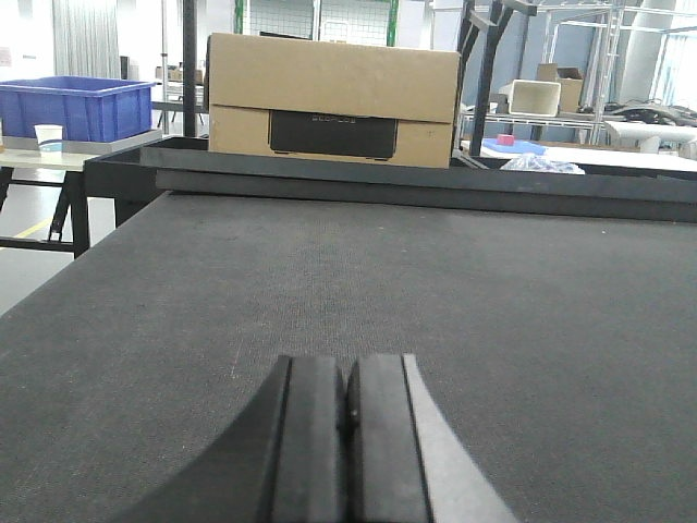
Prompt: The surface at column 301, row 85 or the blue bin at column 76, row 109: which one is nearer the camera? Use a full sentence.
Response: In the comparison between the surface at column 301, row 85 and the blue bin at column 76, row 109, the closer to the camera is the surface at column 301, row 85.

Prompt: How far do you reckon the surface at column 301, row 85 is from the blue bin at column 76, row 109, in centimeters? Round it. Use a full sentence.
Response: The real-world distance between the surface at column 301, row 85 and the blue bin at column 76, row 109 is approximately 82 cm.

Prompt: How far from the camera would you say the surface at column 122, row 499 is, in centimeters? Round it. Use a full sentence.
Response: From where the picture was taken, the surface at column 122, row 499 is about 30 cm away.

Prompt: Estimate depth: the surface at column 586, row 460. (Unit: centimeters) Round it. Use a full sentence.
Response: From where the picture was taken, the surface at column 586, row 460 is about 35 cm away.

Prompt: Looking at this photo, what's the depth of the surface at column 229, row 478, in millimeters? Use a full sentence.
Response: The surface at column 229, row 478 lies at roughly 77 mm from the camera.

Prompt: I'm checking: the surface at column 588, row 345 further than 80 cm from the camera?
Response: No

